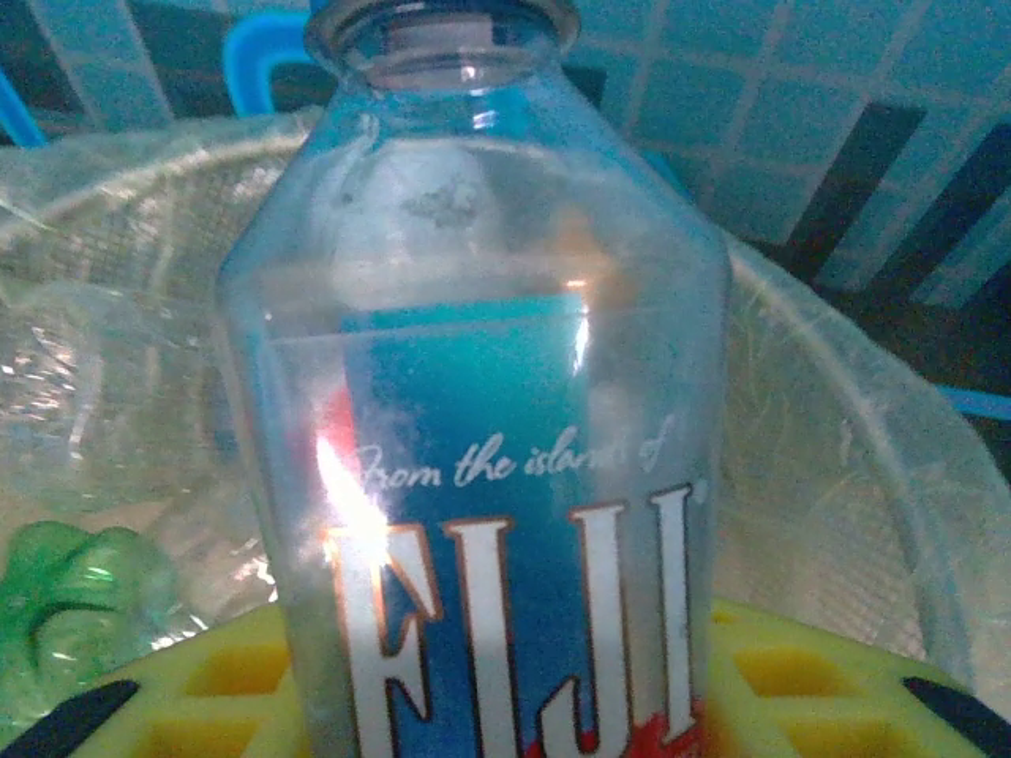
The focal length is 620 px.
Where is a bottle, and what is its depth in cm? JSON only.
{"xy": [471, 303], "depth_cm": 5.0}
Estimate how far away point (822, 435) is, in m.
0.157
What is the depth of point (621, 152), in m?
0.062
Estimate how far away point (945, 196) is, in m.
0.230
